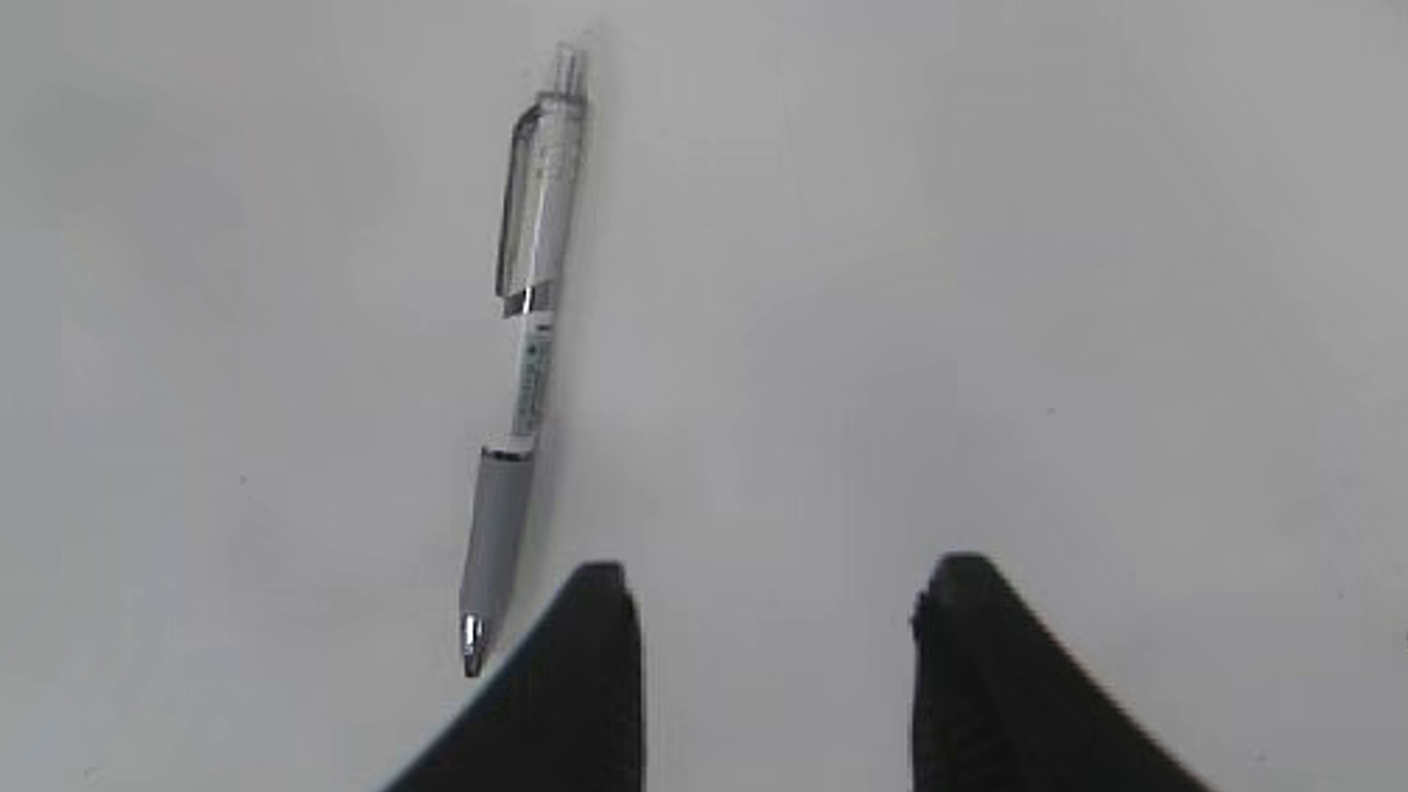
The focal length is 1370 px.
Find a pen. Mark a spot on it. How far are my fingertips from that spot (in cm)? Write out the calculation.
Where the fingertips would meet: at (770, 598), depth ≈ 12.1 cm
Pen: at (550, 132), depth ≈ 31.2 cm
Ahead = object depth - fingertip depth = 31.2 - 12.1 = 19.1 cm
Right of the fingertips ≈ -5.2 cm
Down from the fingertips ≈ -6.6 cm
Straight-line distance = √(ahead² + right² + down²) = √(19.1² + (-5.2)² + (-6.6)²) = 20.9 cm
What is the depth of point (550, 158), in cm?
31.3
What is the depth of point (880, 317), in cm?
31.3
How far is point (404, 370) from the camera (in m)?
0.33
